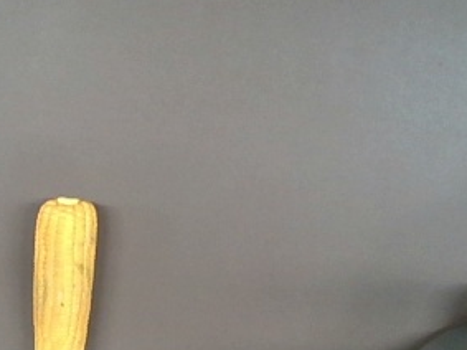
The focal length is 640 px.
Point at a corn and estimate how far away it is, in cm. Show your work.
Location: (65, 231)
Endpoints: (34, 287), (92, 290)
Size in the image = √((92 − 34)² + (290 − 287)²) = 58 px
Real size ≈ 4.8 cm
Depth = focal length × real size / size in the image = 640 × 4.8 / 58 = 53.0 cm
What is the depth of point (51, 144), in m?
0.545
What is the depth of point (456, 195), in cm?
55.7
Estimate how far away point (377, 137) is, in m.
0.548
